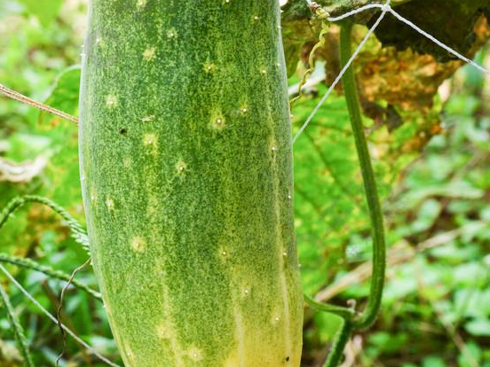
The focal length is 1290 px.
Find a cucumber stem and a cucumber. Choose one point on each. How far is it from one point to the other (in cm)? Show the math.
Cucumber stem: at (367, 181), depth ≈ 42.4 cm
Cucumber: at (193, 113), depth ≈ 33.8 cm
Offset across the image ≈ 6.7 cm
Depth offset = 42.4 − 33.8 = 8.6 cm
Total distance = √(offset across the image² + depth offset²) = √(6.7² + 8.6²) = 10.9 cm
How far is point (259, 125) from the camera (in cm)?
34.3
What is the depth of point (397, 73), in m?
0.514
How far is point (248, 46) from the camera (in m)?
0.344
